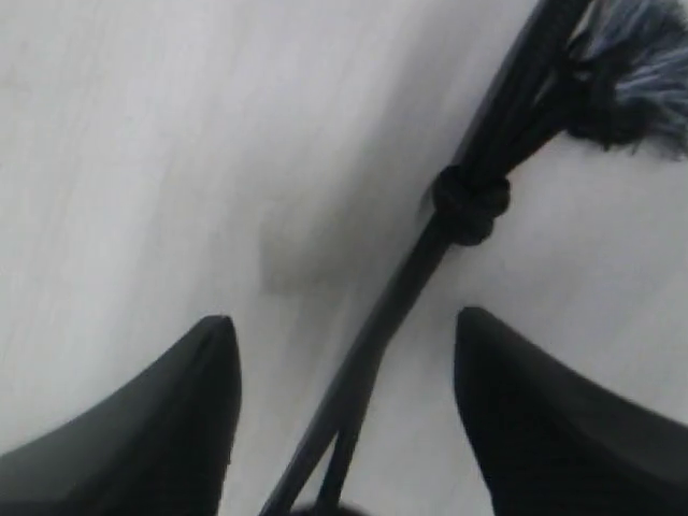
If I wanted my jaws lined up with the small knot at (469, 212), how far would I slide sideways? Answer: right: 2.7 cm
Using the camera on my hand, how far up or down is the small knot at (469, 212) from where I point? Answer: up: 3.4 cm
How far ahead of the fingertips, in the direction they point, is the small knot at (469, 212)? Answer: 1.3 cm
